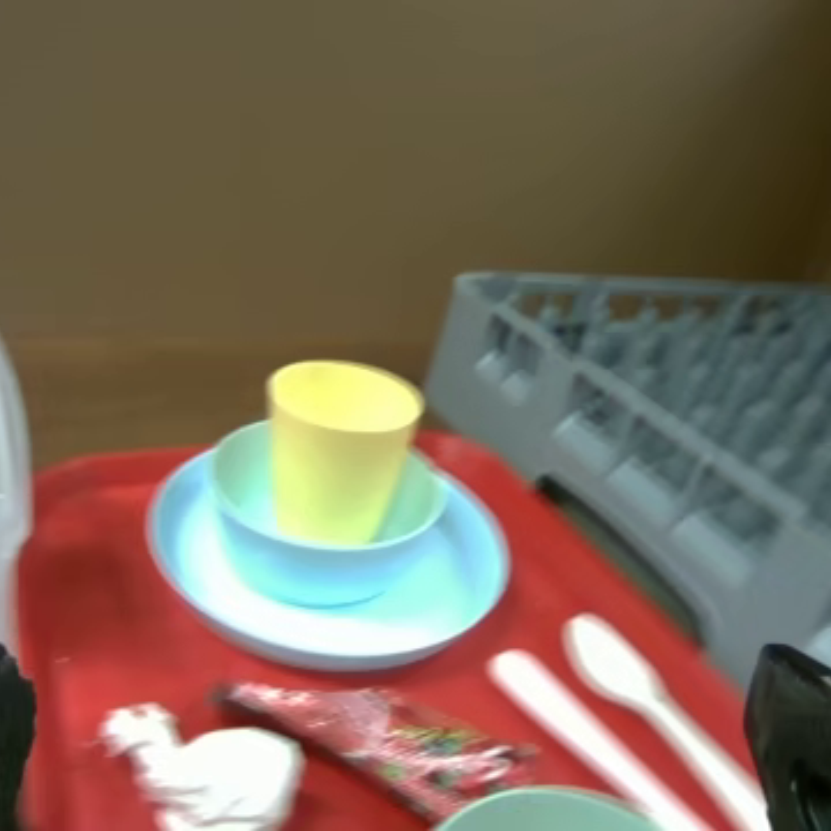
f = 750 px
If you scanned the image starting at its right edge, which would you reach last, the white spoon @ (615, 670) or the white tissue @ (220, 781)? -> The white tissue.
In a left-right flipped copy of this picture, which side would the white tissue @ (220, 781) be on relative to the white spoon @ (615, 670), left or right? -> Right.
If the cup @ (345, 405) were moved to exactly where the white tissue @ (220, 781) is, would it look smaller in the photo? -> No.
